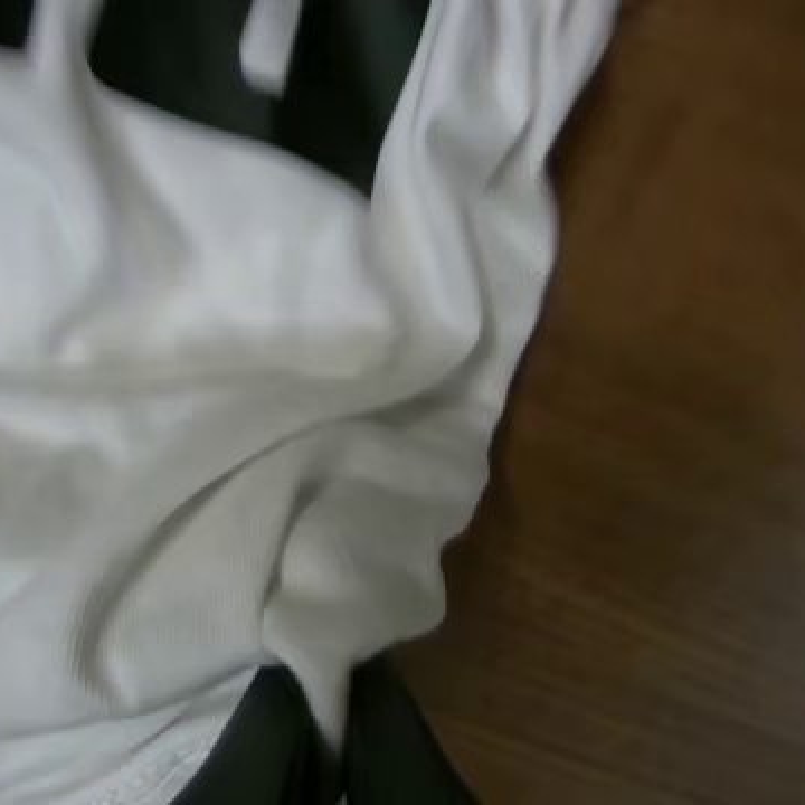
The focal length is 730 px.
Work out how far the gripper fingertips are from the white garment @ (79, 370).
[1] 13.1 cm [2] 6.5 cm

[2] 6.5 cm

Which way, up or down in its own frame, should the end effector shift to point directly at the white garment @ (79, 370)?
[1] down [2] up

[2] up

